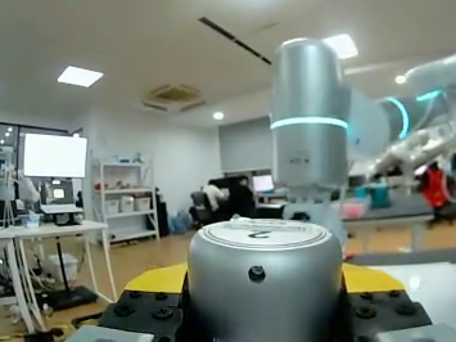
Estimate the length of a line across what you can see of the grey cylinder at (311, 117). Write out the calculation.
True size ~ 9.4 cm
Endpoints: (271, 117), (346, 117)
Size in the image = 346 - 271 = 75 px
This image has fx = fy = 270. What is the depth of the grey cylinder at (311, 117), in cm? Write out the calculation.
Distance = focal length * true size / size in the image = 270 * 9.4 / 75 = 33.8 cm
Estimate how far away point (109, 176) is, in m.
4.385
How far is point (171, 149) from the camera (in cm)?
546.5
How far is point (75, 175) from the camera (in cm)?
192.6
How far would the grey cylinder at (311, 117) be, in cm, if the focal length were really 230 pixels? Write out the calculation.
Distance = focal length * true size / size in the image = 230 * 9.4 / 75 = 28.8 cm
